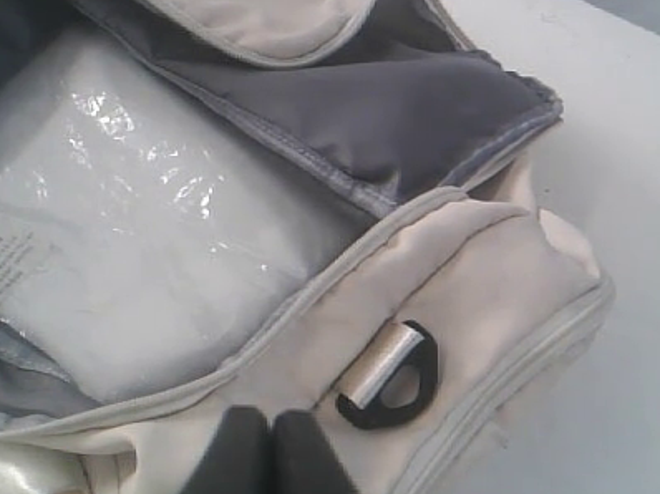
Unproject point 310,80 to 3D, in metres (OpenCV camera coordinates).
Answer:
(-0.010, -0.085, 0.420)

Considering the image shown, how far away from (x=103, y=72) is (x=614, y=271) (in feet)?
1.100

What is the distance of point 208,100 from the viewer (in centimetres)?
42.4

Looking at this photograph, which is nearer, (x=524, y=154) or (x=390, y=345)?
(x=390, y=345)

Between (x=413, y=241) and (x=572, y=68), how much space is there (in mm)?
345

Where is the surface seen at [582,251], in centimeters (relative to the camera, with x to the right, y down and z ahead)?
(10.8, 0.2, 36.0)

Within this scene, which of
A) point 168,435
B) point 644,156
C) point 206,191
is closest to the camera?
point 168,435

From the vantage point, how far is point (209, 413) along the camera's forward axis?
0.294 meters

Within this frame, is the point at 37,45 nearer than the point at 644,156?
Yes

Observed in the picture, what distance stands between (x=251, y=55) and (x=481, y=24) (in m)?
0.268

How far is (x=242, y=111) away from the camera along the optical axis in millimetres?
417

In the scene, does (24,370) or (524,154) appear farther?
(524,154)

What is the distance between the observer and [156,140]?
0.421 metres

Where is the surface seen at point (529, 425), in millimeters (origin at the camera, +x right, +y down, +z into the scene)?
(112, 101, 472)

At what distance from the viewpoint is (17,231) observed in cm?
38.1

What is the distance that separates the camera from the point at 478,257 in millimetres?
344

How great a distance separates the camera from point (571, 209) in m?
0.556

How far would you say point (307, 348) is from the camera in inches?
12.93

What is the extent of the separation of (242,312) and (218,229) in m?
0.048

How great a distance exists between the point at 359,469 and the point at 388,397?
0.106ft

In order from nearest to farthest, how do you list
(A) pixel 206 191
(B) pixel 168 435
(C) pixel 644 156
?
(B) pixel 168 435
(A) pixel 206 191
(C) pixel 644 156

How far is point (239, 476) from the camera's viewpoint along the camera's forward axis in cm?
9.4
